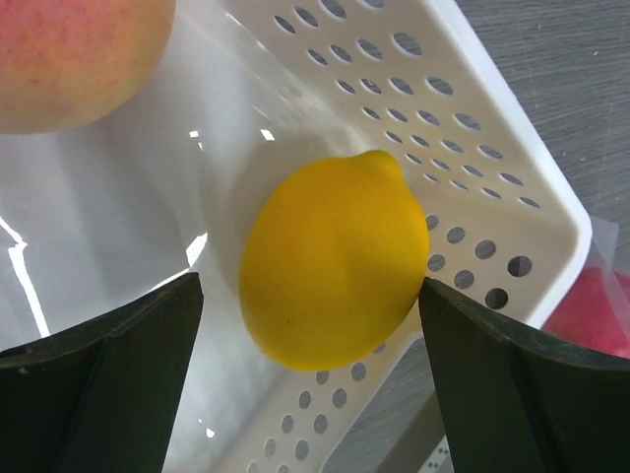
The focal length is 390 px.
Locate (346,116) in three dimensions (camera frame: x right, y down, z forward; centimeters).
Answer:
(1.3, -5.0, 16.0)

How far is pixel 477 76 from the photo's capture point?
86 millimetres

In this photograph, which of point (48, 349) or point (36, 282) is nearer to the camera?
point (48, 349)

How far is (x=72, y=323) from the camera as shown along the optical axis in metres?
0.14

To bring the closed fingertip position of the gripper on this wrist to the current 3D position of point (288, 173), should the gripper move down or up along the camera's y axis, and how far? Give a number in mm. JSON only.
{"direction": "up", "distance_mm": 44}

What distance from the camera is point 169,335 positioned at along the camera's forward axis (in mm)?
115

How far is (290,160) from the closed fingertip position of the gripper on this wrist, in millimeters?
51

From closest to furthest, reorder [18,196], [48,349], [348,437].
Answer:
[48,349] → [18,196] → [348,437]

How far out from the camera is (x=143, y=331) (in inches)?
3.82

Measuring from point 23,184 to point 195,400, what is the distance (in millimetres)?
117

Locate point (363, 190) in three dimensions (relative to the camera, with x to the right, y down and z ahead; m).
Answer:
(0.016, -0.015, 0.124)

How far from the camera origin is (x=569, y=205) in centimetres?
11.9

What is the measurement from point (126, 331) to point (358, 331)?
0.07 metres

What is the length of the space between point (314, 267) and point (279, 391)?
0.10 metres

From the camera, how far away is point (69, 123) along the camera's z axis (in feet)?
0.29

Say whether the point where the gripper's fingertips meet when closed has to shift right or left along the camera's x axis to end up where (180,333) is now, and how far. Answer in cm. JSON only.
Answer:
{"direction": "left", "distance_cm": 4.1}

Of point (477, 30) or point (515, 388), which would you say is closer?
point (515, 388)

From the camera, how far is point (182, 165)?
142 millimetres

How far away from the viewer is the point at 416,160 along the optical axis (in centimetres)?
16.2

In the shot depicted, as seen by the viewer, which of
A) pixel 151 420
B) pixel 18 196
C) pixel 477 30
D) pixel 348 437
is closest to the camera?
pixel 151 420

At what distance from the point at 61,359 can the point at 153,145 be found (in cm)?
8.7

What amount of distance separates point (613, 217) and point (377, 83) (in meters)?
0.28

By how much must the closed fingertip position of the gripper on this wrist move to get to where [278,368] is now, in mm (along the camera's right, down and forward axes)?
(-17, 49, 47)

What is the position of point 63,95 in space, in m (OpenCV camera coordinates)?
(-0.050, -0.028, 0.076)

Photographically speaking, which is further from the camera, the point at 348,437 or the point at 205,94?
the point at 348,437

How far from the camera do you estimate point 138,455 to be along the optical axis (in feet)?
0.31

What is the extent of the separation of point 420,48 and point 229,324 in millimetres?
135
